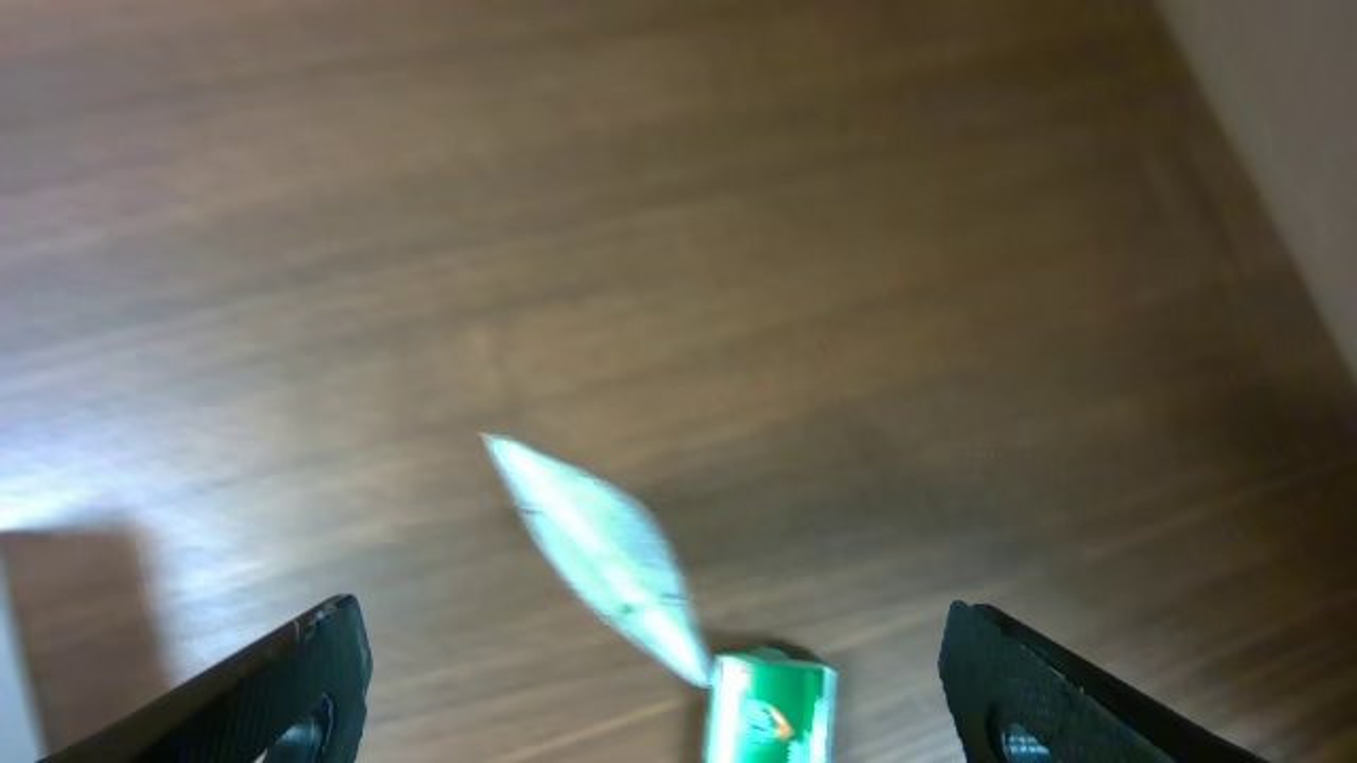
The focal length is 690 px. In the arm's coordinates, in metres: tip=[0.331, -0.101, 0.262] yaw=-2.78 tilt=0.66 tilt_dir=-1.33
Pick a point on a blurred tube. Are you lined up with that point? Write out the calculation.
Blurred tube: at (605, 556)
Where the gripper would land, going straight down: (621, 564)
Gap right in the image ≈ -0.008 m
Gap up in the image ≈ 0.003 m
Image right, in the arm's axes = (cos(yaw), sin(yaw)) = (cos(-2.78), sin(-2.78)) = (-0.935, -0.354)
Image up, in the arm's axes = (-sin(yaw), cos(yaw)) = (0.354, -0.935)
Move = gap right · image right + gap up · image up = -0.008 · (-0.935, -0.354) + 0.003 · (0.354, -0.935) = (0.009, 0.000) m
New position = tip + move = (0.331, -0.101) + (0.009, 0.000) = (0.340, -0.101) m
Distance to move = √(0.009² + 0.000²) = 0.009 m
Lined up (within 0.02 m)? 0.009 < 0.02, so yes
